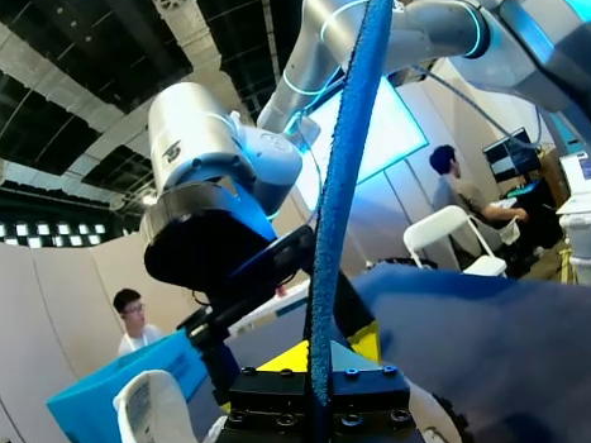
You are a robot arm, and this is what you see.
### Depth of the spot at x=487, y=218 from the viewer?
1.556 m.

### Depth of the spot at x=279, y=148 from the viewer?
0.344 m.

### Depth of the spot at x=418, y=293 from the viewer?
0.485 m.

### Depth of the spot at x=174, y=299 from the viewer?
2.462 m.

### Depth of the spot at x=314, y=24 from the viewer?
0.342 m.

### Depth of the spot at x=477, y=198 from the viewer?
1.599 m.

